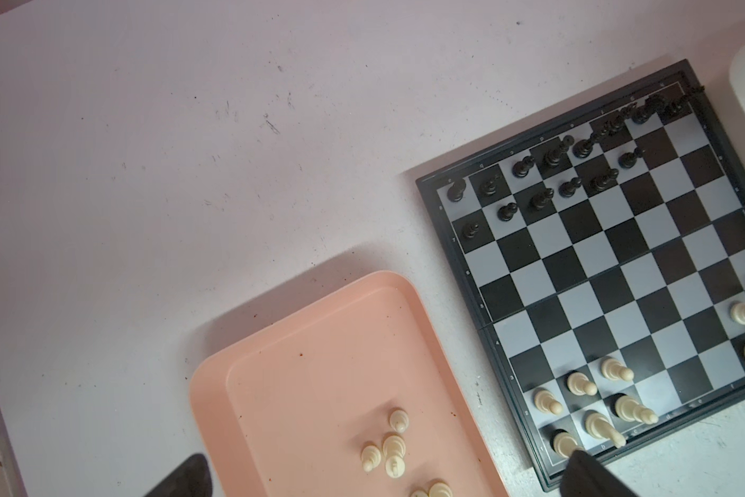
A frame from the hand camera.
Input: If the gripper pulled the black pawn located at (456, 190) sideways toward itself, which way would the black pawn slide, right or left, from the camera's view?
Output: left
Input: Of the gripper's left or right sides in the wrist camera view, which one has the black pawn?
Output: right
